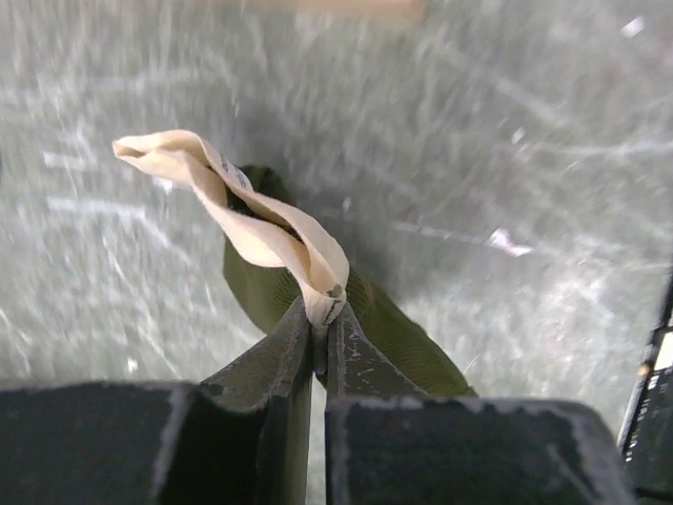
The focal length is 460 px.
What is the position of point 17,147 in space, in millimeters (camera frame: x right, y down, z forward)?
(-299, -98, 427)

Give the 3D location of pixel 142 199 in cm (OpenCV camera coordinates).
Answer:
(-17.4, -4.8, 41.1)

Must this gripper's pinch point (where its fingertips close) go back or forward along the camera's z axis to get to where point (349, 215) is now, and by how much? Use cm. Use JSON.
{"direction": "forward", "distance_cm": 22.8}

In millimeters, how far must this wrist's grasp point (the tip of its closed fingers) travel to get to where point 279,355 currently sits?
56

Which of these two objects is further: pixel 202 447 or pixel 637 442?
pixel 637 442

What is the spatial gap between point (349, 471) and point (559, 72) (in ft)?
1.232

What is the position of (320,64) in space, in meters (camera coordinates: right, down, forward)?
(-0.013, -0.151, 0.365)

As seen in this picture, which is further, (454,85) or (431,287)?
(431,287)

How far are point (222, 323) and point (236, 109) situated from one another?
187 mm

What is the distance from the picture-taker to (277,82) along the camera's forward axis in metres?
0.374

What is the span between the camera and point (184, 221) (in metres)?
0.406

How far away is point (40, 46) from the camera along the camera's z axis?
1.341 ft

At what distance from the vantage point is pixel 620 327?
1.149 feet

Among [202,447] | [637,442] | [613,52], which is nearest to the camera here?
[202,447]

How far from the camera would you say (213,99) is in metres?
0.385

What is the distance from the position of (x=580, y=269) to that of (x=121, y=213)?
0.396m

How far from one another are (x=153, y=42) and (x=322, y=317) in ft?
1.193

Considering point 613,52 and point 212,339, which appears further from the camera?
point 212,339

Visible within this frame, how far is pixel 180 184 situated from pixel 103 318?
0.503 feet

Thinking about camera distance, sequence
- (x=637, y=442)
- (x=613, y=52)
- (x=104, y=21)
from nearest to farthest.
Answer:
(x=613, y=52) → (x=637, y=442) → (x=104, y=21)

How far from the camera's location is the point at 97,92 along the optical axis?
1.327 ft

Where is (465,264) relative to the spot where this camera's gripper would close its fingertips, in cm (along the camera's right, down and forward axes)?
(10.8, -0.9, 21.6)

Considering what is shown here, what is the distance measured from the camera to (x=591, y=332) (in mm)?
355

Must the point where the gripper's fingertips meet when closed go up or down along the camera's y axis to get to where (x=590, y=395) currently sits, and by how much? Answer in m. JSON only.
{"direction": "down", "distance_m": 0.097}

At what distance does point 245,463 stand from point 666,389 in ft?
1.353

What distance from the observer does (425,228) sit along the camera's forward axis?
368 mm

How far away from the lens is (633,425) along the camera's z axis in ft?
1.174
